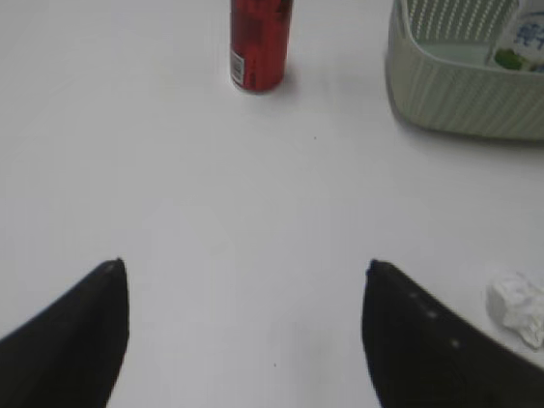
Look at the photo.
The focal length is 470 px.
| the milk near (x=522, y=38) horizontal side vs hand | Right |
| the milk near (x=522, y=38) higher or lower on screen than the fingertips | Higher |
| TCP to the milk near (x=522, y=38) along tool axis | 36.2 centimetres |
